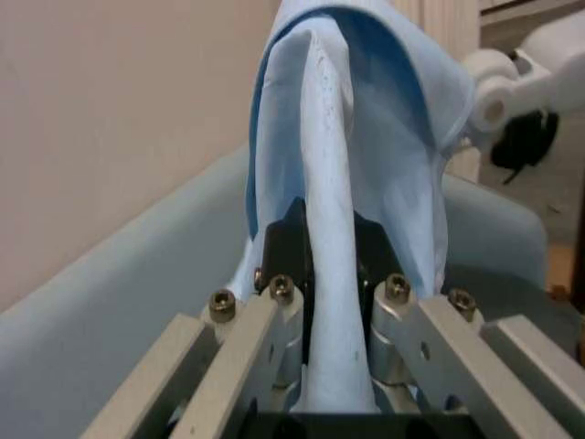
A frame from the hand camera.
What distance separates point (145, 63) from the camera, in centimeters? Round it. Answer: Around 69 cm.
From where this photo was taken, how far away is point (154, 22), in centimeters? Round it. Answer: Around 70 cm.
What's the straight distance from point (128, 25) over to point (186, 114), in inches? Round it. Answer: Around 7 in.
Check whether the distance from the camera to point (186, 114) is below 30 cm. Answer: No.
